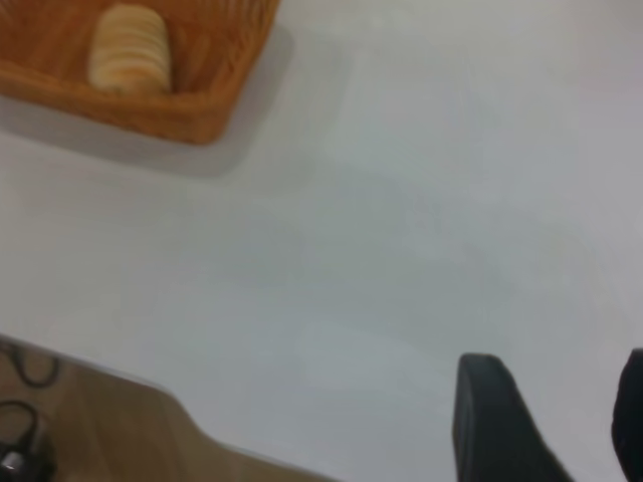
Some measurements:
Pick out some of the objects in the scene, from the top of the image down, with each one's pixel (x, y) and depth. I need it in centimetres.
1. brown wicker basket: [216, 44]; 60.8 cm
2. bread roll: [131, 54]; 50.1 cm

